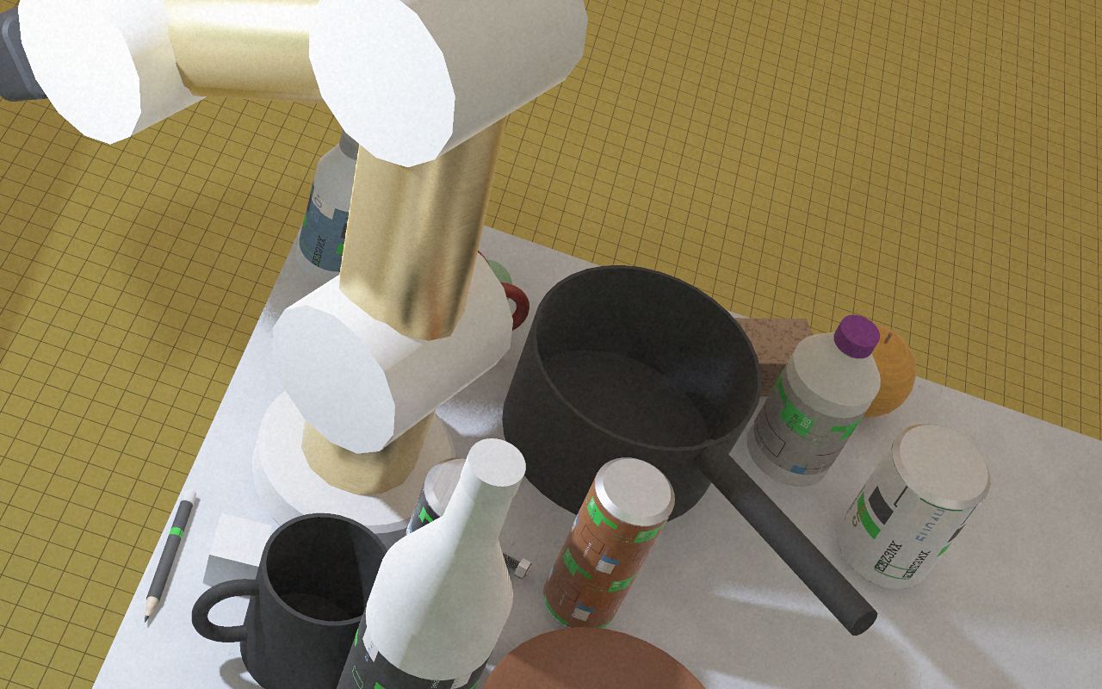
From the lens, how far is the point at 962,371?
7.886ft

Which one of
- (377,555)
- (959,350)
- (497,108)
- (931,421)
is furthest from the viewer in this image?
(959,350)

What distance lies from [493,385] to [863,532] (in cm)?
29.1

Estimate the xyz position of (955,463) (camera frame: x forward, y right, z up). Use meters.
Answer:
(1.277, 0.283, -0.084)

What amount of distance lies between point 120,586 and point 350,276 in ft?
2.87

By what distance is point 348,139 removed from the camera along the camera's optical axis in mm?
1292

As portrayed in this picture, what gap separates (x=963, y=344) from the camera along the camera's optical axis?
2.44 metres

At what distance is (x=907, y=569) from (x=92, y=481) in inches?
38.09

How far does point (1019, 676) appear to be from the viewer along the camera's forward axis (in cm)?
131.2

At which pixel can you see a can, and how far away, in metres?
(913, 505), 1.262 metres

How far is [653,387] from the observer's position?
4.573 feet

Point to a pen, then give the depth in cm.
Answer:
[170, 551], 117.9 cm

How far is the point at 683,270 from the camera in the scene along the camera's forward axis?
238.5 cm

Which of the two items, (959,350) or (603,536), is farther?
(959,350)

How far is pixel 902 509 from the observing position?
50.00 inches

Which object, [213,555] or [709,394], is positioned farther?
[709,394]

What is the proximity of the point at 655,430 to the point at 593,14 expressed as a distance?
143.6 cm

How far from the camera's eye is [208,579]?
3.859 feet

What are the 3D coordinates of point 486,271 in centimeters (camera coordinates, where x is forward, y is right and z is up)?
(115.3, -4.1, 4.6)
